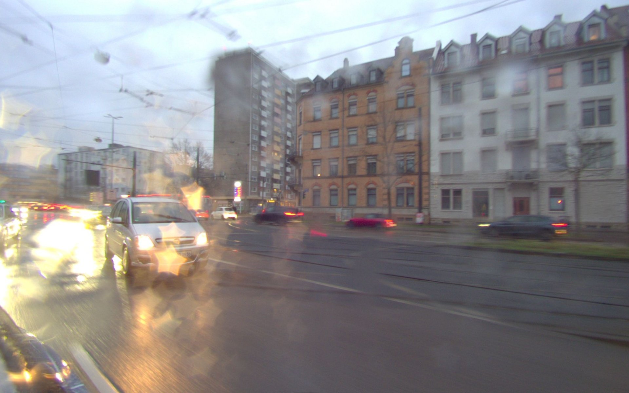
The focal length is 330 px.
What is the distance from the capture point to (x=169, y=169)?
184 feet

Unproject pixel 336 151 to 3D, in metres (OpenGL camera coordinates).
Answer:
(3.20, 5.06, -38.80)

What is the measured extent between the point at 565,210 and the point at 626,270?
79.5 feet

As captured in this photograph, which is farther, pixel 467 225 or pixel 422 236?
pixel 467 225

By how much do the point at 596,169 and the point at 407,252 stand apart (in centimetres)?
2624

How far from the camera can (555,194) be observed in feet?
106

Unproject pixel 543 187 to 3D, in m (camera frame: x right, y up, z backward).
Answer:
(20.55, 0.67, -28.71)

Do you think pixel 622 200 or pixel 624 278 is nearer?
pixel 624 278

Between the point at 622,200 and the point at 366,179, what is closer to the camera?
the point at 622,200

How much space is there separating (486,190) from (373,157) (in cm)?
1145

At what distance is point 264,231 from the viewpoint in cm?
2071

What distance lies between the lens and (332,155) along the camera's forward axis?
39.1 metres

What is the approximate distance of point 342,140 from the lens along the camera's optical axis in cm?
3851

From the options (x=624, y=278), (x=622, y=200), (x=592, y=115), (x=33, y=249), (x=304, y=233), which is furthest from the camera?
(x=592, y=115)

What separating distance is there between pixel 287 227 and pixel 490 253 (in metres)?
16.3

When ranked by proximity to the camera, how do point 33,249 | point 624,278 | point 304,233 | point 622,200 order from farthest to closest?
point 622,200 → point 304,233 → point 33,249 → point 624,278

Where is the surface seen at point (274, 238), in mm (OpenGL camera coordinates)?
(-1737, -2036, -15920)

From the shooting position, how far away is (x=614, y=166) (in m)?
26.5

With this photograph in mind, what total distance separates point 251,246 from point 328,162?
28.0m

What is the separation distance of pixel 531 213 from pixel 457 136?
12109 mm

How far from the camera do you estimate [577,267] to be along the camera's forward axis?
8.68 m

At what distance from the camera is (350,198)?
125 feet

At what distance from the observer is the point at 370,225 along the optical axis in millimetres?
24486
